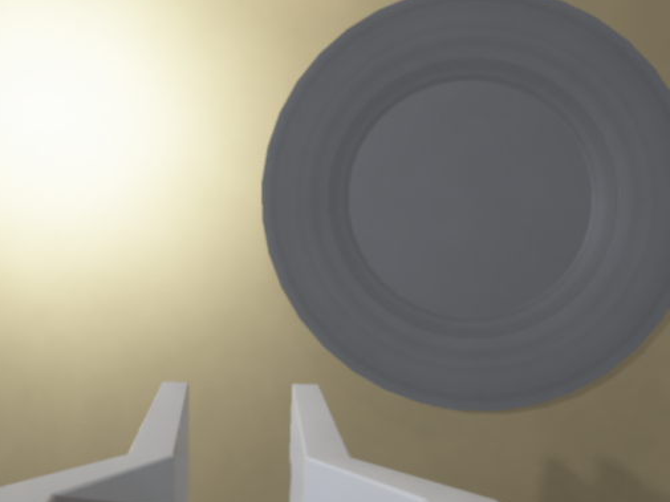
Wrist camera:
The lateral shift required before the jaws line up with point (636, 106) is 205 millimetres to the right.
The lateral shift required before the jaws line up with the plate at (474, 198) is 126 millimetres to the right.
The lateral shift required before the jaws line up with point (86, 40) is 93 millimetres to the left.
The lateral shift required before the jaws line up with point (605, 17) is 197 millimetres to the right.
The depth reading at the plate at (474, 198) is 342 millimetres.
